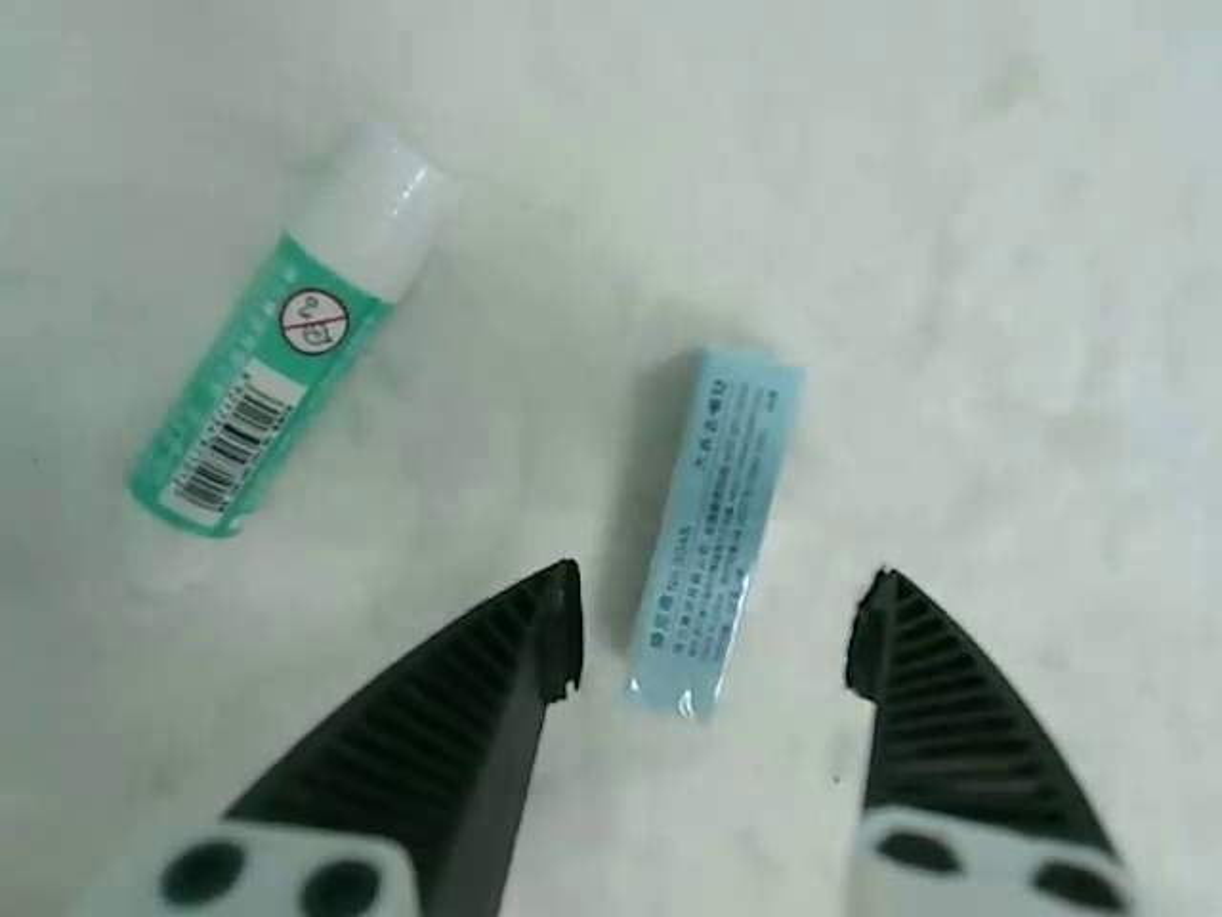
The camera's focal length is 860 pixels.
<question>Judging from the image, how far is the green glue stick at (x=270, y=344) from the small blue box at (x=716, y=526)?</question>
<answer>72 millimeters</answer>
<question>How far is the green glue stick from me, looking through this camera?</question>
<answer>126 millimeters</answer>
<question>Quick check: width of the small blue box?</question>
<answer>16 millimeters</answer>
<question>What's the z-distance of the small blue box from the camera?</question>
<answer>135 millimeters</answer>
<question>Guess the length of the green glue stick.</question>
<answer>68 millimeters</answer>
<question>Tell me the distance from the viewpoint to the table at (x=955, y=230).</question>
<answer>139 millimeters</answer>
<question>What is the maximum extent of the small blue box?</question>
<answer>60 millimeters</answer>
